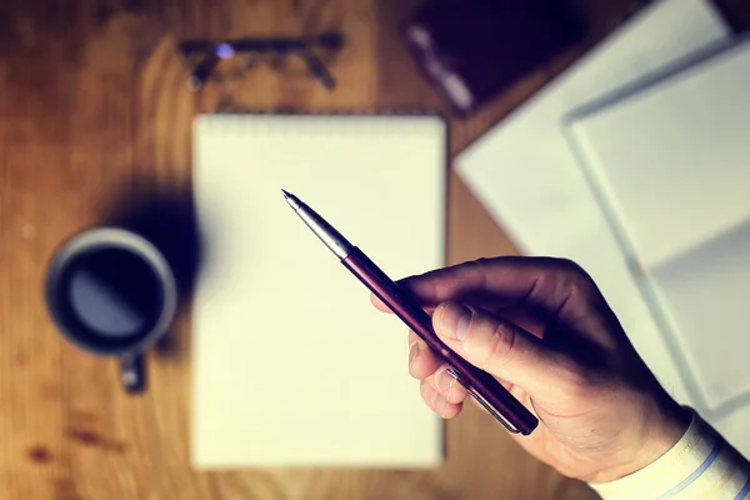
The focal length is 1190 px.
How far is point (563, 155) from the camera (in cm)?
61.1
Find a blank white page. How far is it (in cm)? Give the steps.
Position in the image: (304, 298)
Opposite edges: (299, 465), (321, 118)
Size in pixels = √((321 − 299)² + (465 − 118)²) = 348 px
True size ≈ 18.0 cm
Depth = focal length × true size / size in pixels = 1190 × 18.0 / 348 = 61.6 cm
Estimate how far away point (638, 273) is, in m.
0.605
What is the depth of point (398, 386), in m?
0.613
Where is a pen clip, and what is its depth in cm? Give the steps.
Position in the image: (483, 401)
Opposite edges: (448, 369), (519, 433)
Size in pixels = √((519 − 448)² + (433 − 369)²) = 96 px
True size ≈ 4.1 cm
Depth = focal length × true size / size in pixels = 1190 × 4.1 / 96 = 50.8 cm
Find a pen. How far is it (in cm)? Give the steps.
Position in the image: (419, 323)
Opposite edges: (281, 190), (529, 433)
Size in pixels = √((529 − 281)² + (433 − 190)²) = 347 px
True size ≈ 14.5 cm
Depth = focal length × true size / size in pixels = 1190 × 14.5 / 347 = 49.7 cm
